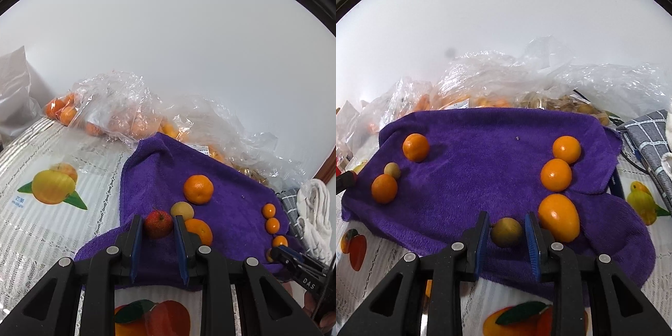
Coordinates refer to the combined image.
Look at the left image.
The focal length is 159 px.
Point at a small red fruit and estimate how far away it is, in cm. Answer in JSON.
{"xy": [157, 223], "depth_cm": 11.0}
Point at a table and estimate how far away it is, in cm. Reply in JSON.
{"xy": [31, 219], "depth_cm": 11.6}
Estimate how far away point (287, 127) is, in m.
0.347
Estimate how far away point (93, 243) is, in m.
0.113
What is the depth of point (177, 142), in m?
0.267
